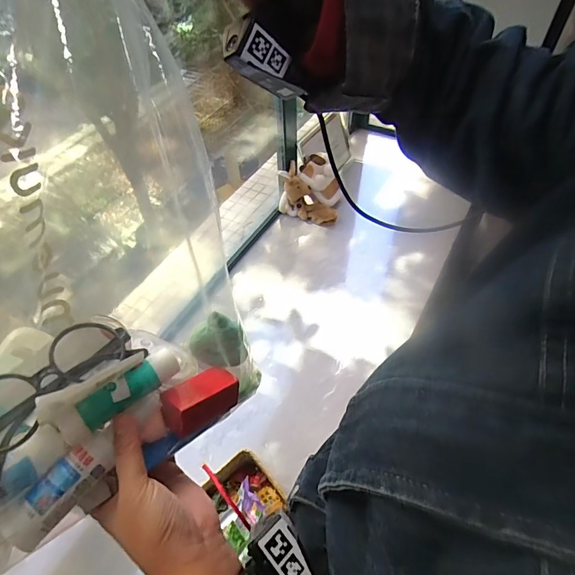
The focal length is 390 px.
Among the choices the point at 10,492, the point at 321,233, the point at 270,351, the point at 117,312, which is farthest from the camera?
the point at 321,233

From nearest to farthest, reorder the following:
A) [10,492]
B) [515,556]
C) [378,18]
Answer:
[515,556]
[10,492]
[378,18]

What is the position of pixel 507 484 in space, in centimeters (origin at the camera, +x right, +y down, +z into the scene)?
(8.9, 7.9, 15.8)

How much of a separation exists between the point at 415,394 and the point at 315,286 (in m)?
1.101

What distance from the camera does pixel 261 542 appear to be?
0.265 meters

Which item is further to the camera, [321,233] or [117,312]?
[321,233]

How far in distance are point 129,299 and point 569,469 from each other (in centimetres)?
128.3

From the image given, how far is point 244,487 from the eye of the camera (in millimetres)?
792

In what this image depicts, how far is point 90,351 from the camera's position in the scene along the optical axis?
0.983 ft

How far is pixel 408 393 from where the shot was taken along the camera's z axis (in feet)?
0.644

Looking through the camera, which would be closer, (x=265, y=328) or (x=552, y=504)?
(x=552, y=504)

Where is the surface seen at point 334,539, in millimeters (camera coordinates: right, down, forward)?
(28, 150, 233)

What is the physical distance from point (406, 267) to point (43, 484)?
3.962 ft

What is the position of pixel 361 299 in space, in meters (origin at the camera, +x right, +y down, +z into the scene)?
(0.231, 0.038, 1.219)

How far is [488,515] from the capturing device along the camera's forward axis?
152 millimetres

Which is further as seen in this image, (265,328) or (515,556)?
(265,328)

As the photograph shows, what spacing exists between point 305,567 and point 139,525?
0.115 m

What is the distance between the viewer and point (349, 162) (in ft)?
5.648

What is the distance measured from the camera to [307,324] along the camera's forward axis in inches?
46.11

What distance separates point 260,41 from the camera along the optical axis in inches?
10.62

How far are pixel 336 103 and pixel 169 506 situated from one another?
1.037 ft

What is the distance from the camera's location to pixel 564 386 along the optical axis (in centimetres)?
16.9

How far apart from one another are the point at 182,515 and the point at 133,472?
45 millimetres
